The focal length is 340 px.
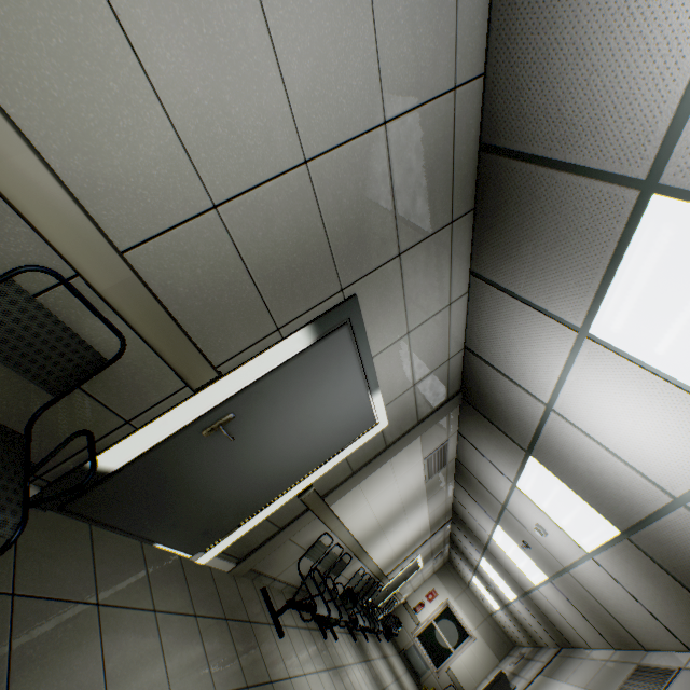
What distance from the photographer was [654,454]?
239cm

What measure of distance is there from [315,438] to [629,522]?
2.84 metres

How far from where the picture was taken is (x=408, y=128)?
187cm

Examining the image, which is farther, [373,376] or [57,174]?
[373,376]

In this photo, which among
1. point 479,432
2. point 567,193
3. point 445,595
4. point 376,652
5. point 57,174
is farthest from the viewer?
point 445,595

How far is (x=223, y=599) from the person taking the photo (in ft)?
10.3

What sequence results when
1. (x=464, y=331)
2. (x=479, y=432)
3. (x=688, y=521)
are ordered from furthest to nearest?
(x=479, y=432)
(x=464, y=331)
(x=688, y=521)

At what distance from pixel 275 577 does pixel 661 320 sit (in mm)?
4801

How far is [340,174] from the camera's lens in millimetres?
1797

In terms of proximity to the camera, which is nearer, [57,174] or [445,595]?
[57,174]

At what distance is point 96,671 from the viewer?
1.63 m

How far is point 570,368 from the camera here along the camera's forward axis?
8.57ft

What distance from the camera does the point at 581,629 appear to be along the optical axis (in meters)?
5.40

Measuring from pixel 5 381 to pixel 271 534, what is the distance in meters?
2.96

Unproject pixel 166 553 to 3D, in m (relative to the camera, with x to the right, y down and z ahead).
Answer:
(-1.42, 1.66, 2.75)

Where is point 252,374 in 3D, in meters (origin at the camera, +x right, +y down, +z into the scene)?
(-0.59, 0.19, 2.21)

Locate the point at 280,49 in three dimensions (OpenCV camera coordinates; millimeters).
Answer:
(-253, -1165, 1358)

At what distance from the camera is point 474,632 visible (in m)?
11.9

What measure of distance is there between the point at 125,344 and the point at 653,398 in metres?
3.03

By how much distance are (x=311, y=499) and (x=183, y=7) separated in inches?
146

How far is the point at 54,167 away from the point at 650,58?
227 cm

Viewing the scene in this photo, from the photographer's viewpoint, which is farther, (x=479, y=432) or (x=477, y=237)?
(x=479, y=432)

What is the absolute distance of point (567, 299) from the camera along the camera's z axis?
2.28 m
